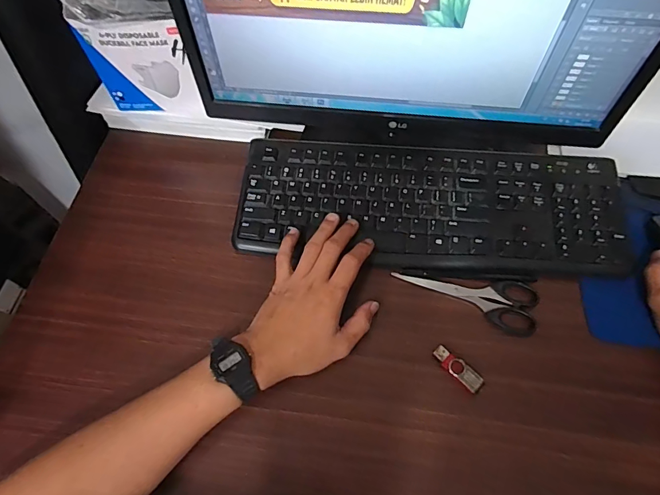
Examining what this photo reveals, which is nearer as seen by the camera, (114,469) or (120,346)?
(114,469)

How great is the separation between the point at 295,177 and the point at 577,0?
31.3cm

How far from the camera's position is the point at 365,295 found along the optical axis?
17.53 inches

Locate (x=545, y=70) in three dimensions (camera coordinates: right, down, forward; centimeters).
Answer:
(20.1, -16.5, 37.6)

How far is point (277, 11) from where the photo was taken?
0.36m

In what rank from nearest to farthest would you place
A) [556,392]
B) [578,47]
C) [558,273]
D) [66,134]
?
[578,47] < [556,392] < [558,273] < [66,134]

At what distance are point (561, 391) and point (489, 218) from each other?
7.57 inches

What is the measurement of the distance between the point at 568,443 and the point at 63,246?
22.55 inches

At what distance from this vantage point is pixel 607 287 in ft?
1.43

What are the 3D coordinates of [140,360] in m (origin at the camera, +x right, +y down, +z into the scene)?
(-0.199, 0.119, 0.423)

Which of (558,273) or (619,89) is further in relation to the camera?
(558,273)

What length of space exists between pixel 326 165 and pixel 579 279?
31.5 centimetres

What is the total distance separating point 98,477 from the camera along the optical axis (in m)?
0.31

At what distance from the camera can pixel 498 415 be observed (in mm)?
384

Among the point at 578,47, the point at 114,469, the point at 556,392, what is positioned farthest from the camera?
the point at 556,392

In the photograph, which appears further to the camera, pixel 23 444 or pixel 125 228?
pixel 125 228

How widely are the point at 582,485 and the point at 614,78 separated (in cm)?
36.8

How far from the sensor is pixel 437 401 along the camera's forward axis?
387mm

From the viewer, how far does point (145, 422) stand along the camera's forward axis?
33.8cm

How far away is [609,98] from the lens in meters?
0.39

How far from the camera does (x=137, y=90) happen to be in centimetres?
49.9

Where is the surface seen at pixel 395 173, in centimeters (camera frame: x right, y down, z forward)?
(7.9, -8.9, 48.7)

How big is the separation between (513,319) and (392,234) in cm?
15.8
